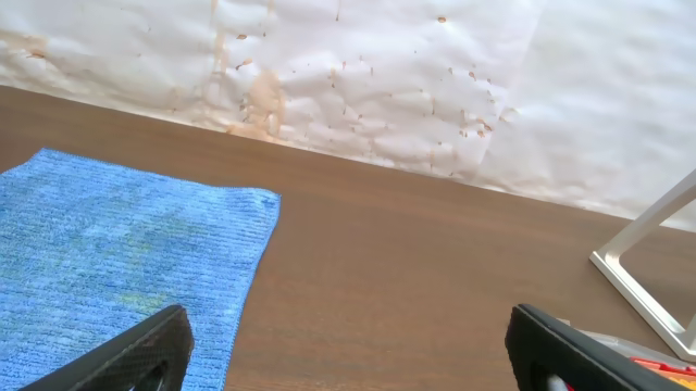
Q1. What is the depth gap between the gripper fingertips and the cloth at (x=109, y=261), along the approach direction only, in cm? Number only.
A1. 16.7

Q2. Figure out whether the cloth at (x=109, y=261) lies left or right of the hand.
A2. left

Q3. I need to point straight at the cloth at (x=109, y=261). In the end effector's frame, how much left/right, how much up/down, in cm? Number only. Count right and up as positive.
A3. (-21.5, -11.4)

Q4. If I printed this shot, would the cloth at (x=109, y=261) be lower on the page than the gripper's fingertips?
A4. no

